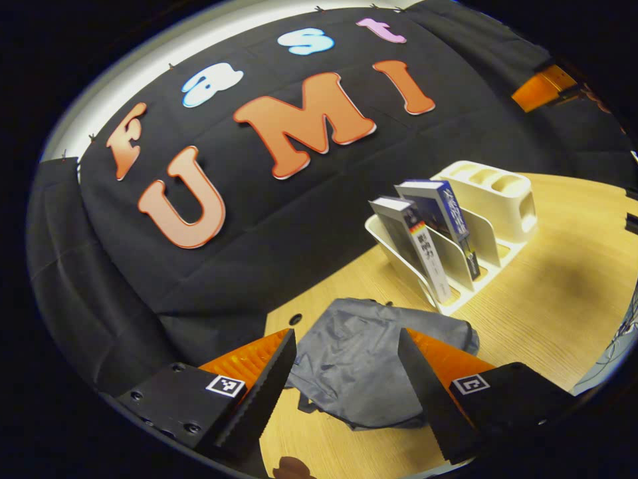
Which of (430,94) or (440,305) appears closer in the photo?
(440,305)

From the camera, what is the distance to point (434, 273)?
1.191 ft

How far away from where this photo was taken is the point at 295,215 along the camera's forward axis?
0.648 meters

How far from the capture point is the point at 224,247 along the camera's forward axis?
650mm

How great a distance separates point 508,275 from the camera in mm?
310

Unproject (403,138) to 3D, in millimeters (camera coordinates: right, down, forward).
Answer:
(253, -361, 552)

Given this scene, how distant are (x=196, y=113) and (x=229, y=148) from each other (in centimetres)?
20.2

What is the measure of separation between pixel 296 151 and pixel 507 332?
0.686m

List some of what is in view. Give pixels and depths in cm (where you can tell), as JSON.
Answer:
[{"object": "table", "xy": [555, 306]}, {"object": "white bookshelf", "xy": [489, 219]}, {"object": "grey schoolbag", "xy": [369, 372], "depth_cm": 30.6}]

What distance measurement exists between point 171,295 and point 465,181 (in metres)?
1.056

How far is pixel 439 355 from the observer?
8.9 centimetres

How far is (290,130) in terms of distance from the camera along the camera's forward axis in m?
0.518

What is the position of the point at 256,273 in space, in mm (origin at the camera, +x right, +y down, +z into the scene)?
(-217, 130, 706)

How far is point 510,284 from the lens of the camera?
0.951 feet

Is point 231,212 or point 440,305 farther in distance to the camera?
point 231,212

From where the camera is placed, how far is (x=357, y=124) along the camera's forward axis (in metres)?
0.522

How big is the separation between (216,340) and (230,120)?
91.8 cm
